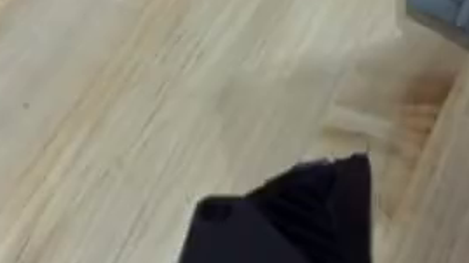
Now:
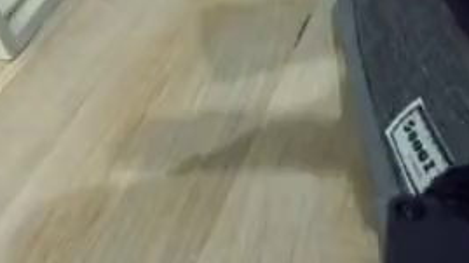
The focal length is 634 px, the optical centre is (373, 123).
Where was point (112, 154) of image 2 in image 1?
out of view
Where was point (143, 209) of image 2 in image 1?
out of view
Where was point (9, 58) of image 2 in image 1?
out of view
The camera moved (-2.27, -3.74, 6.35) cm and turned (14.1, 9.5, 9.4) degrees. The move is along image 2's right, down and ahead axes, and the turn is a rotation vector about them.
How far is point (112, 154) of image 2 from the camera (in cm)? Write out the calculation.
Same point in image 1: out of view, so can't triangulate
Depth by eye ≈ 29.2 cm
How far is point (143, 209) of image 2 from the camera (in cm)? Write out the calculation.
Same point in image 1: out of view, so can't triangulate
Depth by eye ≈ 27.1 cm
